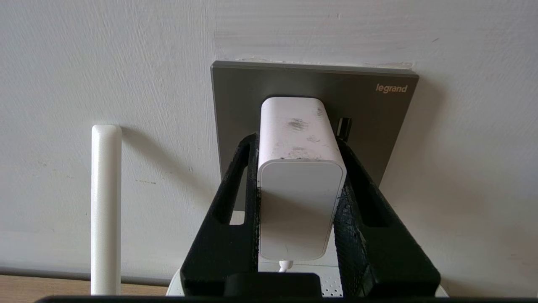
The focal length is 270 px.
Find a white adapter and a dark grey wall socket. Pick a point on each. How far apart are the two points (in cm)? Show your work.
White adapter: at (301, 167), depth ~ 9.1 cm
Dark grey wall socket: at (365, 94), depth ~ 11.9 cm
Difference across the image ~ 4.4 cm
Depth difference = 11.9 - 9.1 = 2.8 cm
Straight-line distance = sqrt(difference across the image**2 + depth difference**2) = sqrt(4.4**2 + 2.8**2) = 5.2 cm
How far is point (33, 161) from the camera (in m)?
0.172
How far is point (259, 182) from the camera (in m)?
0.094
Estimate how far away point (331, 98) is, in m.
0.121
